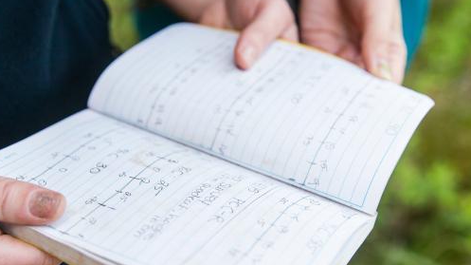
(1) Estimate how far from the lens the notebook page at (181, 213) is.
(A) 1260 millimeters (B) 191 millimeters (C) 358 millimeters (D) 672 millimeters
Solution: C
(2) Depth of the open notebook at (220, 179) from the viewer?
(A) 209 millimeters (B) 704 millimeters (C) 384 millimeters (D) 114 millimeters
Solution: C
